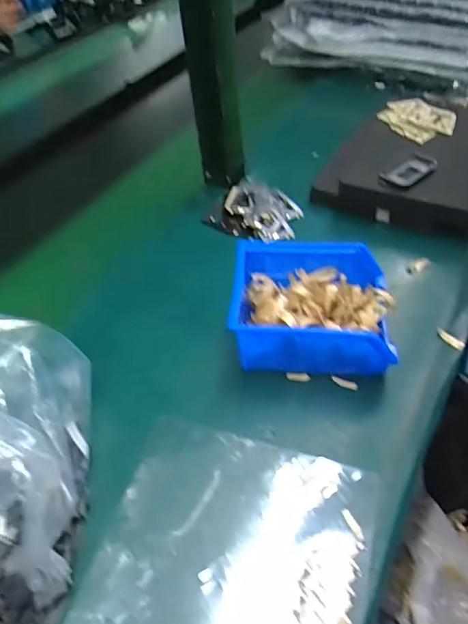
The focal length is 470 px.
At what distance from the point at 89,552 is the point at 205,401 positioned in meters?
0.144

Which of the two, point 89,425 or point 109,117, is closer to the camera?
point 89,425

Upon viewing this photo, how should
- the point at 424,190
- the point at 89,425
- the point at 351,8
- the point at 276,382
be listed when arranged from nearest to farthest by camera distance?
1. the point at 89,425
2. the point at 276,382
3. the point at 424,190
4. the point at 351,8

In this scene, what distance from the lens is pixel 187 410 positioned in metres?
0.407

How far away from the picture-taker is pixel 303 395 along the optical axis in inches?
16.23

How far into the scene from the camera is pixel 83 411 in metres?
0.381

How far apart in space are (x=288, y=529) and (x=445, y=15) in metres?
0.762

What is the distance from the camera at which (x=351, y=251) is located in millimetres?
433

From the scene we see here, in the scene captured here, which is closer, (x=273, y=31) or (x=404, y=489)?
(x=404, y=489)

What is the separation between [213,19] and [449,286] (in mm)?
371

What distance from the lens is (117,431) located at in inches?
15.35

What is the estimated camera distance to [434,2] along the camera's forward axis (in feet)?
2.303

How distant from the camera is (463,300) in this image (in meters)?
0.478

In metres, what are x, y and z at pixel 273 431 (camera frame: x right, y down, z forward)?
(0.034, 0.100, 0.393)

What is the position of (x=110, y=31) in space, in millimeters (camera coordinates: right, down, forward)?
(-319, -723, 1205)

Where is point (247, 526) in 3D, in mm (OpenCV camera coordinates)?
(10, 157, 344)

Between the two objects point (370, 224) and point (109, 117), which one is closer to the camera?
point (370, 224)

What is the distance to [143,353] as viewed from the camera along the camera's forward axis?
0.441 m

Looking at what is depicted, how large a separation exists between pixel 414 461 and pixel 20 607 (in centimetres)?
28.7

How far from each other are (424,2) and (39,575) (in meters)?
0.862

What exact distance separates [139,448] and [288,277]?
0.206 metres

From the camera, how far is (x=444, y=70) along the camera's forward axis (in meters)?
0.743

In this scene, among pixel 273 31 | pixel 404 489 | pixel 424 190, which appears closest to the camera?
pixel 404 489
